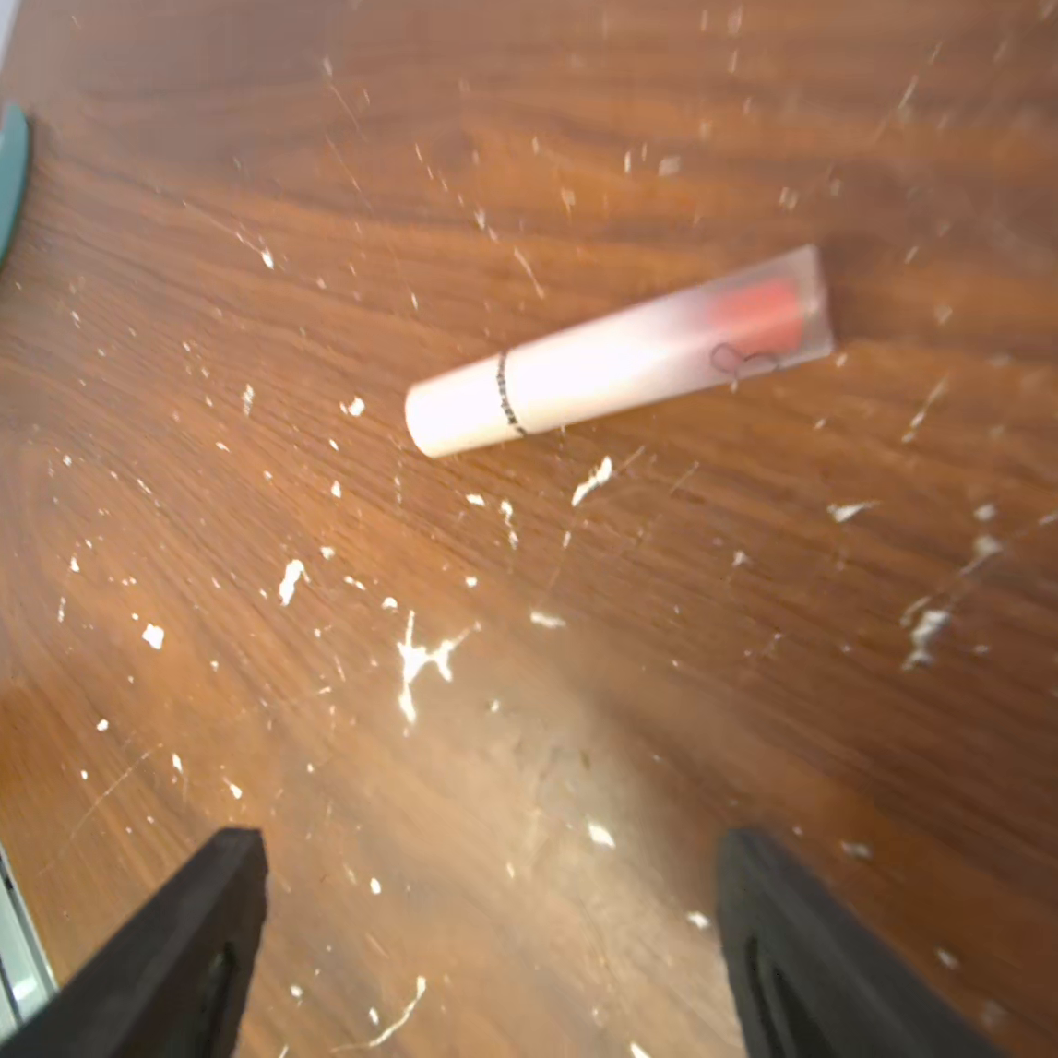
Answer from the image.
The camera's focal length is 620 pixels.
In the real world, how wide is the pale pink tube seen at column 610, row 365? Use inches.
Approximately 0.7 inches.

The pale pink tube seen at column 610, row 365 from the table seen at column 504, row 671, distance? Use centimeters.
Just about 7.2 centimeters.

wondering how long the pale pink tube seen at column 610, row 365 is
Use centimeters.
I'd guess 9.5 centimeters.

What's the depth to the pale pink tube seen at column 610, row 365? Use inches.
5.1 inches.

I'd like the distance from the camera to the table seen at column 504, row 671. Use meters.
Somewhere near 0.152 meters.

